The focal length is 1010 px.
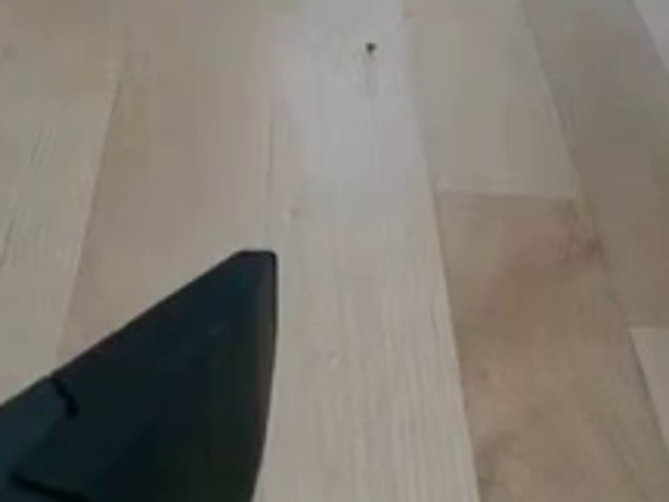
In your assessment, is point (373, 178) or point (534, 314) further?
point (373, 178)

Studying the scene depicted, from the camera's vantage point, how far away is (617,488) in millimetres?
226

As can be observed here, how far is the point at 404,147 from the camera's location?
0.300 m

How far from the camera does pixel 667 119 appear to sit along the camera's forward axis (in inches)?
12.91

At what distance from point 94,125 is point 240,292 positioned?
0.680ft

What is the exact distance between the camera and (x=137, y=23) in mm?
325

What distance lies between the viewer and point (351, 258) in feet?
0.871

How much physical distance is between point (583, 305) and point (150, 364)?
20.1 cm

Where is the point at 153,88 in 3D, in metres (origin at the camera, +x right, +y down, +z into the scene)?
(-0.054, -0.049, 0.303)

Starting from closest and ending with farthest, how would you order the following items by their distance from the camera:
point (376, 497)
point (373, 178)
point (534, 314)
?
point (376, 497), point (534, 314), point (373, 178)

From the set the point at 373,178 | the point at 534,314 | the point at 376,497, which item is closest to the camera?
the point at 376,497

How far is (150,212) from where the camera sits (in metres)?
0.268

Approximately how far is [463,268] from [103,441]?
0.676ft

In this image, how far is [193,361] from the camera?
8.0 cm

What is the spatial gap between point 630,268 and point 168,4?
174mm

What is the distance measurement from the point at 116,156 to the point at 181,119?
0.025 metres

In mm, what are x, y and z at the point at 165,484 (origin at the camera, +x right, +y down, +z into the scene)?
(-12, 16, 74)

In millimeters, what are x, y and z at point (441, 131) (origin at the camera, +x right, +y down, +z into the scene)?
(33, -37, 307)

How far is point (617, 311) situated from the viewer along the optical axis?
0.865ft

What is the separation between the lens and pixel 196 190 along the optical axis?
0.904 ft

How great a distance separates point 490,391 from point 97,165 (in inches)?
4.79
